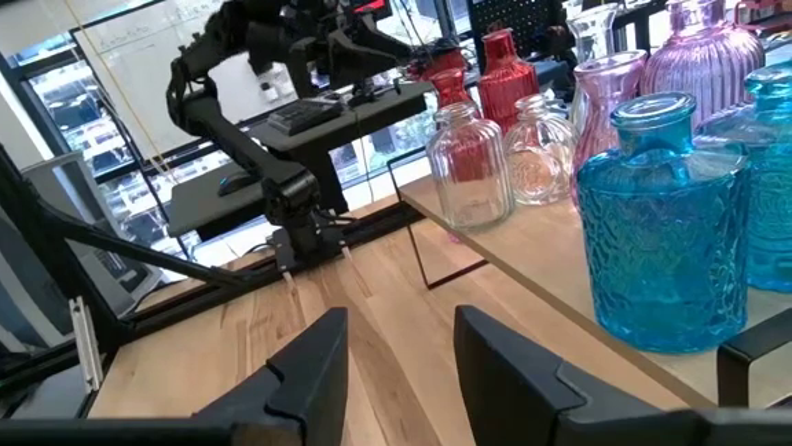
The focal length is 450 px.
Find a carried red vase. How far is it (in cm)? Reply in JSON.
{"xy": [509, 83], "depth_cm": 44.1}
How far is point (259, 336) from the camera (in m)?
0.625
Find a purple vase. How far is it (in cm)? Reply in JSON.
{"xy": [711, 52], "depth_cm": 25.5}
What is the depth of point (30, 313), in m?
1.618
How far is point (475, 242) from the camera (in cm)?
35.6
